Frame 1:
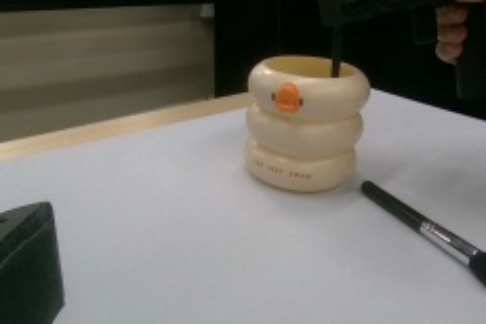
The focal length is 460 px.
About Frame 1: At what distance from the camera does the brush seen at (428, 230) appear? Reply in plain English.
Depth: 0.336 metres.

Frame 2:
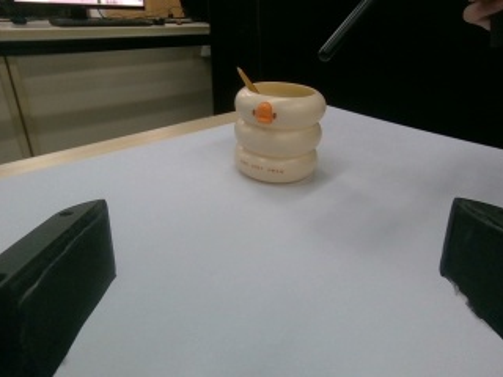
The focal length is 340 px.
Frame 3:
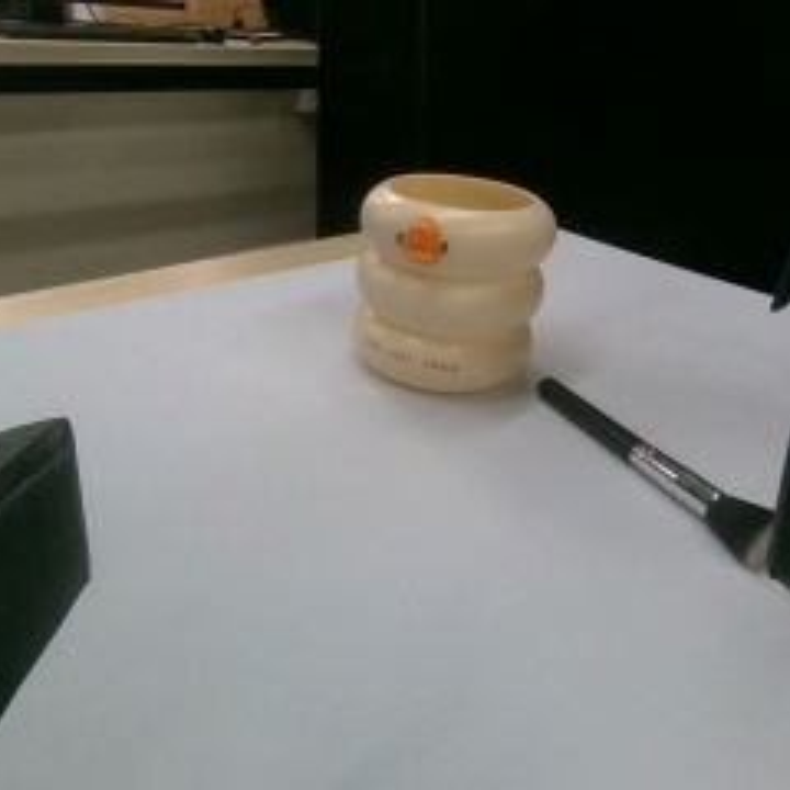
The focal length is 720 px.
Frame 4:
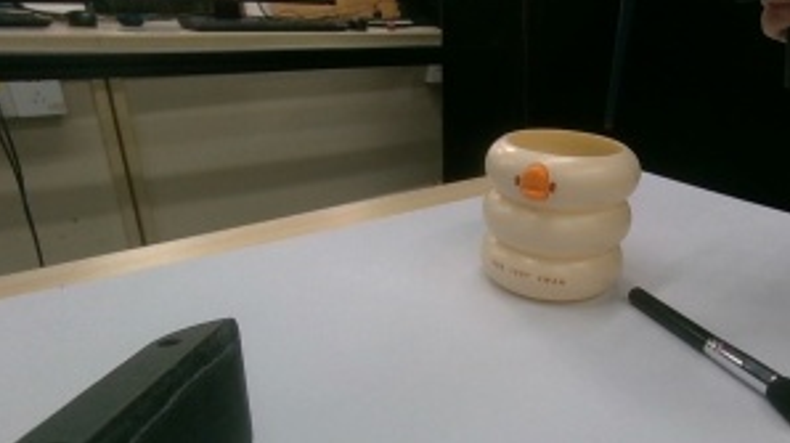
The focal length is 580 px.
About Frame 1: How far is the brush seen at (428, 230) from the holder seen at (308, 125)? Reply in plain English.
Approximately 0.120 metres.

